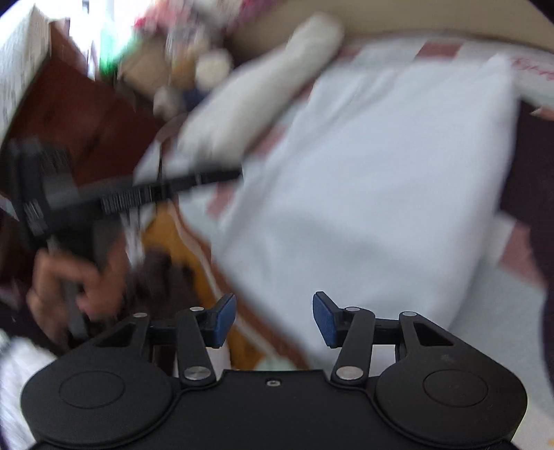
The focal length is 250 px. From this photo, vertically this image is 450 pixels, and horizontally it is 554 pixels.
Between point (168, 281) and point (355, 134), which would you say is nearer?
point (355, 134)

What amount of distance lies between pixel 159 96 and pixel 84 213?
789mm

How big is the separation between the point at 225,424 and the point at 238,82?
0.551 m

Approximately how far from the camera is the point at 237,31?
2.079 ft

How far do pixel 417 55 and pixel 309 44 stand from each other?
22.2 cm

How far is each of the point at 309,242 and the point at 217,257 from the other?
0.147 metres

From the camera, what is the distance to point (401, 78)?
227 millimetres

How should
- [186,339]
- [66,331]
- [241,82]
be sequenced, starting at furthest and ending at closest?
[241,82]
[66,331]
[186,339]

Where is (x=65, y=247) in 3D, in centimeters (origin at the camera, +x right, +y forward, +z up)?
(-17.6, 17.1, -0.5)

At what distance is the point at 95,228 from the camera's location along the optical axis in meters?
0.177

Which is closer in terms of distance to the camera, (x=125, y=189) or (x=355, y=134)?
(x=125, y=189)

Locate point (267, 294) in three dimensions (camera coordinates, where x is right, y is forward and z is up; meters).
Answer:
(-0.004, 0.250, -0.051)

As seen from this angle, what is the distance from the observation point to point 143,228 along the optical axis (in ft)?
2.081

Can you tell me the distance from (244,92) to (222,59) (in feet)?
1.160

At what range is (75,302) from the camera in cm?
18.8

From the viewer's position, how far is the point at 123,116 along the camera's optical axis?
598mm

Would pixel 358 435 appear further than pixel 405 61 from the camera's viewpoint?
No

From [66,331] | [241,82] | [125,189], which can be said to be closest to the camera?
[125,189]

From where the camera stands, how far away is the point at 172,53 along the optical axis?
0.662m

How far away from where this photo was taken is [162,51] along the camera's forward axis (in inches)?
28.48

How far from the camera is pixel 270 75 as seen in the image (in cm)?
40.4

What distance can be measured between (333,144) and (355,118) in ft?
0.133

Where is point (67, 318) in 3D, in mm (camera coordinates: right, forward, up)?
(-200, 188, -75)
